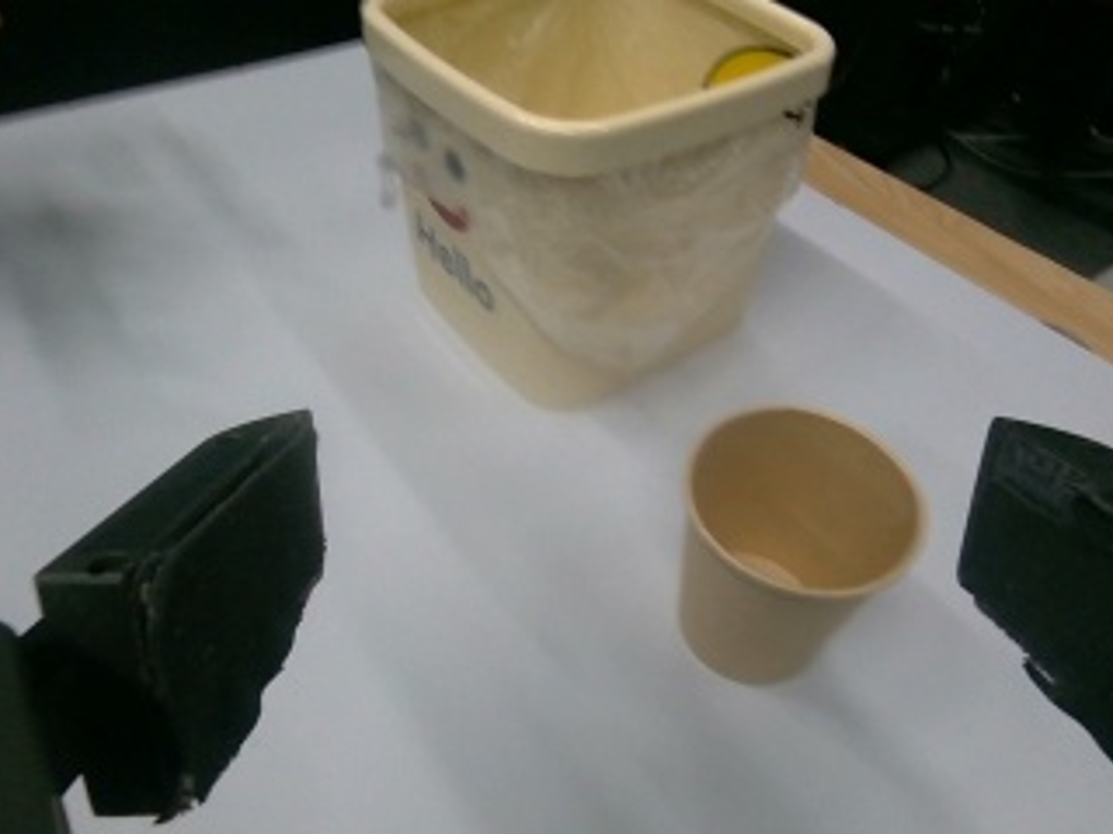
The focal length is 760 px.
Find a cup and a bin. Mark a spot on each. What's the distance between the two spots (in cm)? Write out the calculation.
Cup: at (805, 533), depth ~ 28.7 cm
Bin: at (620, 203), depth ~ 27.3 cm
Gap across the image ~ 14.1 cm
Depth gap = 28.7 - 27.3 = 1.4 cm
Total distance = sqrt(gap across the image**2 + depth gap**2) = sqrt(14.1**2 + 1.4**2) = 14.2 cm
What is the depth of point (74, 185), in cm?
47.5
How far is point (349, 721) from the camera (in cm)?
26.1
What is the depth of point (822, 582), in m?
0.288
